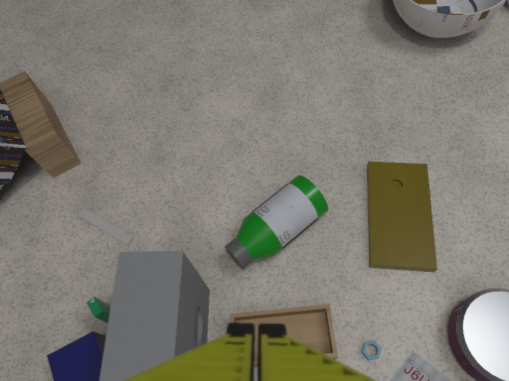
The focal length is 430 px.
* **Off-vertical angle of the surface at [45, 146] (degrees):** 1
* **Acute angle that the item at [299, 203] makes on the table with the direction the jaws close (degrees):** 41
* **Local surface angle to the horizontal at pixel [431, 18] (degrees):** 84
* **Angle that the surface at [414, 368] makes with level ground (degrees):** 17
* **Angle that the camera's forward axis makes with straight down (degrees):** 27
